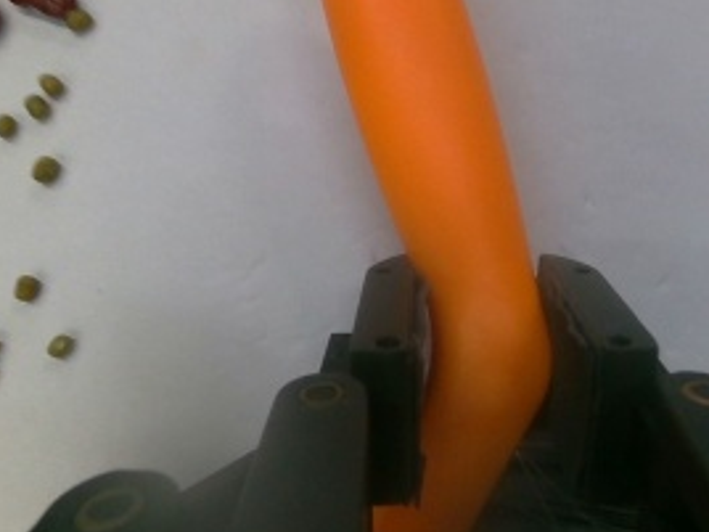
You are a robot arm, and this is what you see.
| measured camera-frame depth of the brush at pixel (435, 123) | 8.1 centimeters. |
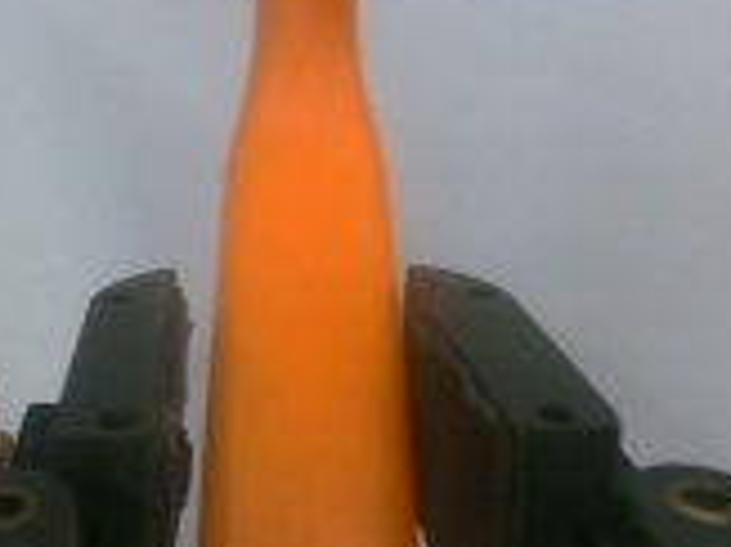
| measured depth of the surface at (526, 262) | 20.4 centimeters. |
